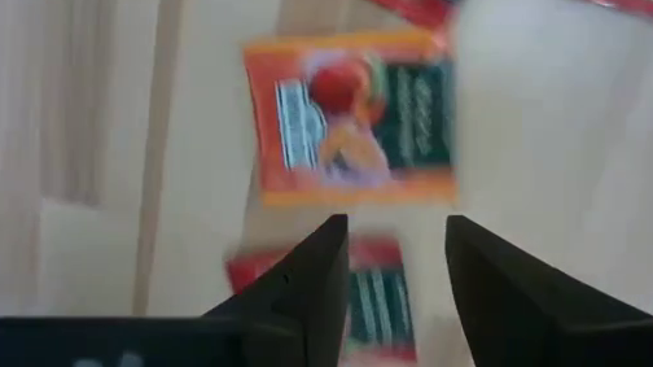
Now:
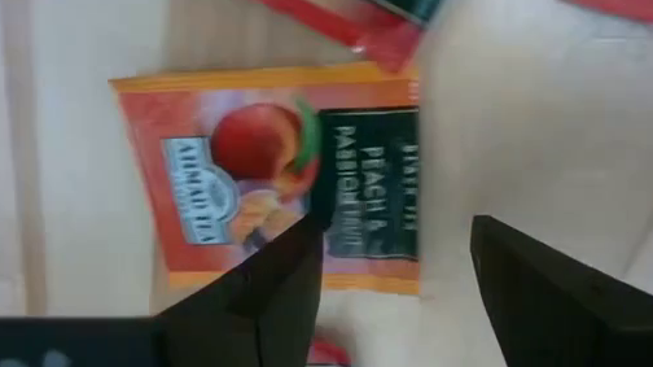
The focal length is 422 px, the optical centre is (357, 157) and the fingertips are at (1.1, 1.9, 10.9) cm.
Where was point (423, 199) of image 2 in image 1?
[455, 127]
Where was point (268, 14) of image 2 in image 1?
out of view
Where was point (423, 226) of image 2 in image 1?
[455, 147]
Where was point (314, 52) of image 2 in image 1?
[381, 23]
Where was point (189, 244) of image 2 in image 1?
[284, 166]
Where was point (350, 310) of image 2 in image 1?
[401, 220]
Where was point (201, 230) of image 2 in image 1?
[295, 153]
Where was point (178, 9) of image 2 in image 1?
out of view
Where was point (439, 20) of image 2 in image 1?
[463, 0]
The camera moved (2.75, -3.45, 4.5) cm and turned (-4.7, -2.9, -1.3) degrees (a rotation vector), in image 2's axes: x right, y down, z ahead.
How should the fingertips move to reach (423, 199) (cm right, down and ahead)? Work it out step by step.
In image 1: (455, 127)
Lens distortion: small
Without the rotation = (455, 127) rotated by (4.7, 2.9, 1.3) degrees = (480, 94)
Disparity in y = 94 - 199 = -105 px
Pixels from centre = 94 - 157 = -63 px
Depth = (focal length · move down - pixels from centre · move ahead) / disparity = (422 · (-3.45) - (-63) · 4.5) / (-105) = (-1455.9 - (-283.5)) / (-105) = -1172.4 / (-105) = 11.2 cm
Right of the camera = (x - centre x) · depth / focal length = (423 - 357) · 11.2 / 422 = 1.8 cm
Down from the camera = (y - centre y) · depth / focal length = (199 - 157) · 11.2 / 422 = 1.1 cm
From the fingertips = (right, down, depth) - fingertips = (1.8, 1.1, 11.2) - (1.1, 1.9, 10.9) = (0.7, -0.8, 0.3) cm
Between the fingers? maybe
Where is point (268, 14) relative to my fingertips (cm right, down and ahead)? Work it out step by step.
In image 1: out of view, so can't triangulate
Estimated depth ≈ 9.6 cm
Right of the camera = (x - centre x) · depth / focal length = (268 - 357) · 9.6 / 422 = -2.0 cm
Down from the camera = (y - centre y) · depth / focal length = (14 - 157) · 9.6 / 422 = -3.3 cm
From the fingertips = (right, down, depth) - fingertips = (-2.0, -3.3, 9.6) - (1.1, 1.9, 10.9) = (-3.1, -5.2, -1.3) cm
Between the fingers? no
